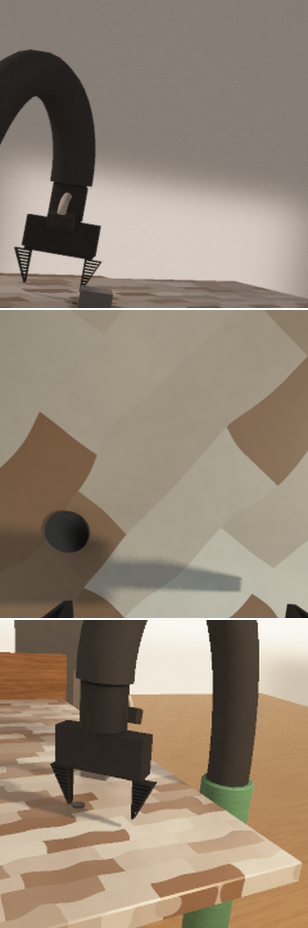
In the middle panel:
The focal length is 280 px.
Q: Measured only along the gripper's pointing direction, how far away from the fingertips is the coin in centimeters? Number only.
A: 1.4
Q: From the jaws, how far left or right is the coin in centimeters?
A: 5.1 to the left
